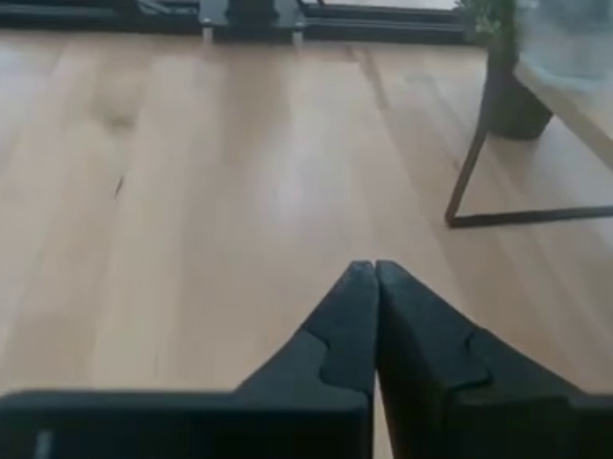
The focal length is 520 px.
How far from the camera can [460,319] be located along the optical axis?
0.08 m

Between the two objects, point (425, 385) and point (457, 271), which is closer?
point (425, 385)

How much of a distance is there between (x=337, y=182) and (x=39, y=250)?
0.23 meters

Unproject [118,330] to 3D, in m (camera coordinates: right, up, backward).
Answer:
(-0.111, -0.060, -0.316)

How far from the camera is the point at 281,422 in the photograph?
3.5 centimetres

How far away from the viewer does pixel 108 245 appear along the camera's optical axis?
36.3 cm

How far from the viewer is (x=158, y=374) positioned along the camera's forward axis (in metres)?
0.30

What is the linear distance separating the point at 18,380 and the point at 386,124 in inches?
14.65

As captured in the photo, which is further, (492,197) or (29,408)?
(492,197)

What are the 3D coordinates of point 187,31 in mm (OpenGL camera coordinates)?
(-140, 236, -613)

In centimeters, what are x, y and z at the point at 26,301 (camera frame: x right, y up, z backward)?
(-17.0, -4.4, -32.4)

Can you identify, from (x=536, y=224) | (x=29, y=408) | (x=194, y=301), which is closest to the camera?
(x=29, y=408)

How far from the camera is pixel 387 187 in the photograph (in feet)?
1.44

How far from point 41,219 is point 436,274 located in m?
0.28

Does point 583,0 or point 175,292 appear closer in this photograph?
point 583,0

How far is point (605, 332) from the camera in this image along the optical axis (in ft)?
1.14

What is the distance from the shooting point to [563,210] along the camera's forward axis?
0.43m

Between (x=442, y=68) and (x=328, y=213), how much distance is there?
309 mm

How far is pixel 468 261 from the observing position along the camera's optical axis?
1.261 feet

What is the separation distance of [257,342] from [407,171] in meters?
0.22

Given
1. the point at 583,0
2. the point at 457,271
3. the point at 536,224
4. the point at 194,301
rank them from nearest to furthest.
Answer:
the point at 583,0
the point at 194,301
the point at 457,271
the point at 536,224

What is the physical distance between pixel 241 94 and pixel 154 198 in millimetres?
175

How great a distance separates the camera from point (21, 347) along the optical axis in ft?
0.99
